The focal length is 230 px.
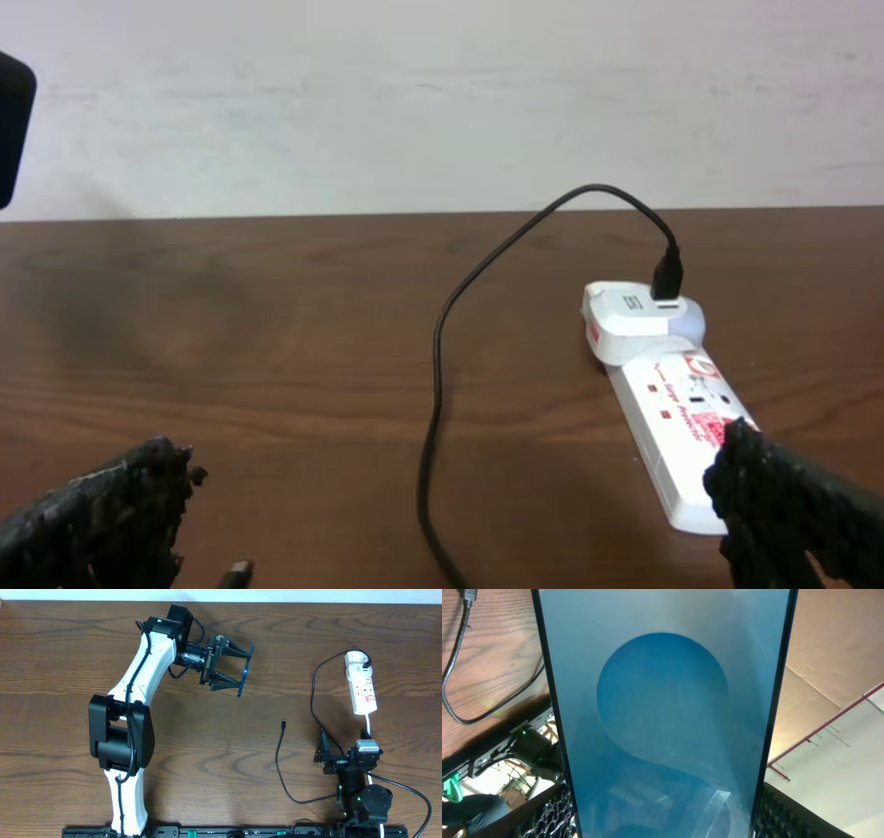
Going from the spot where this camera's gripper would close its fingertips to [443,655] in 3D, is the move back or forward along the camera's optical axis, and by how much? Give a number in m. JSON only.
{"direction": "forward", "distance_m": 0.141}

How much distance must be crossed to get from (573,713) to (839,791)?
3498 millimetres

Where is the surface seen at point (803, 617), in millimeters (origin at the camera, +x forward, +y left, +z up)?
(685, -431, 296)

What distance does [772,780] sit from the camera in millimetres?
3566

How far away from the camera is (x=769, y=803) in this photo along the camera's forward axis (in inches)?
3.16

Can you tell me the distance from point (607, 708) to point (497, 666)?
0.337 metres

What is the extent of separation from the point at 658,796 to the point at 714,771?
2.4 centimetres

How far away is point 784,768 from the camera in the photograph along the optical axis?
3436 mm

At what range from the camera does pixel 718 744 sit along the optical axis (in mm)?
80

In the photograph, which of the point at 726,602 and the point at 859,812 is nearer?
the point at 726,602

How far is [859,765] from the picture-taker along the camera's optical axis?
2616 mm

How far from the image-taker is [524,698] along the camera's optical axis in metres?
0.450

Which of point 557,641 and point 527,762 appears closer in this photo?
point 557,641

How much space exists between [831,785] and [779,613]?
3.547 meters

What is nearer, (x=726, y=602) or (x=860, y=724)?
(x=726, y=602)

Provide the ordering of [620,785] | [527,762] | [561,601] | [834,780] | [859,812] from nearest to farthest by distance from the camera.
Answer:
1. [561,601]
2. [620,785]
3. [527,762]
4. [859,812]
5. [834,780]

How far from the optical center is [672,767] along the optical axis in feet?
0.275

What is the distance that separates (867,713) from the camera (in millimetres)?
2852

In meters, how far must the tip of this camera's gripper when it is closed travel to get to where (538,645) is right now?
0.385

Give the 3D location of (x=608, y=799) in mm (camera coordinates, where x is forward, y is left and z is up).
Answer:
(88, 22, -34)

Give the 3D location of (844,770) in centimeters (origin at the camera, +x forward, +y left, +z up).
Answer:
(275.8, -223.2, -69.5)

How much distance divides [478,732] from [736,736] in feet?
1.506

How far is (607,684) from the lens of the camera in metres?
0.074

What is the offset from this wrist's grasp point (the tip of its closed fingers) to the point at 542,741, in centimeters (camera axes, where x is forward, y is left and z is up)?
(36.8, 25.3, -2.3)

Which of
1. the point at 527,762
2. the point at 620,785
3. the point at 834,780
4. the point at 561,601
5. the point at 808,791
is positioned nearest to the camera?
the point at 561,601

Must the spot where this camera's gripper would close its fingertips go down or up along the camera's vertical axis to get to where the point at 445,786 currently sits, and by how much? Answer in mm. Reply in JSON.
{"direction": "down", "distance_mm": 82}

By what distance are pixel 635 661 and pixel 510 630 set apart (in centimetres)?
31.5
